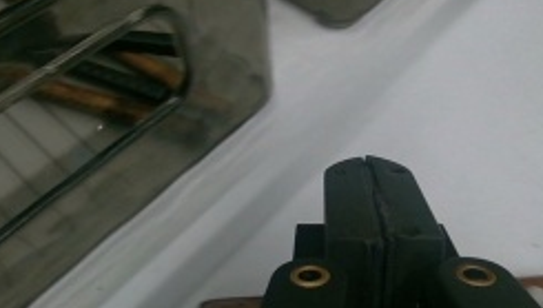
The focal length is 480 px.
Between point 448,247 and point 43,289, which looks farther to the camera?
point 43,289

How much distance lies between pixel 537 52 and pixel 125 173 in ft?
0.51

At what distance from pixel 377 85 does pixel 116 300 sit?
0.11 metres

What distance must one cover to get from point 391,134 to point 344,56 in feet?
0.13

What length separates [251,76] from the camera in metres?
0.15

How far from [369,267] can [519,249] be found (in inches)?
3.35

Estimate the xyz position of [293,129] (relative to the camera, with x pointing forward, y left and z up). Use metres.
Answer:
(0.166, -0.008, 0.008)

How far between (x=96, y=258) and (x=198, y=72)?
0.204 ft

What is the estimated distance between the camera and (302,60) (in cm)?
18.2

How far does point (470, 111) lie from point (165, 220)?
0.11 m

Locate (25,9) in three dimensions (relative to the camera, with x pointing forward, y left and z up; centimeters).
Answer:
(9.0, 4.3, 2.5)

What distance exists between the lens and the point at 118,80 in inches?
6.76

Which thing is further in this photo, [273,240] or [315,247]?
[273,240]

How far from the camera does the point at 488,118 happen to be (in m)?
0.16

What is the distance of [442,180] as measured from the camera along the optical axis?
0.494 ft

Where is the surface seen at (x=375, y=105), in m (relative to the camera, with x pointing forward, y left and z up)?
(0.169, -0.037, 0.017)

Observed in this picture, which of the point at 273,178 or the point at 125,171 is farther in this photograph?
the point at 273,178

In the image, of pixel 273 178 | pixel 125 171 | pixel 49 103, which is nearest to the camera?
pixel 125 171

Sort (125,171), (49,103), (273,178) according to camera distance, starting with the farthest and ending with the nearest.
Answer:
1. (49,103)
2. (273,178)
3. (125,171)

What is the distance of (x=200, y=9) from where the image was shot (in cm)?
12.0

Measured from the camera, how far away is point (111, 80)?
172 mm

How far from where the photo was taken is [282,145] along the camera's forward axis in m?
0.16

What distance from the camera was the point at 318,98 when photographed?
6.79 inches
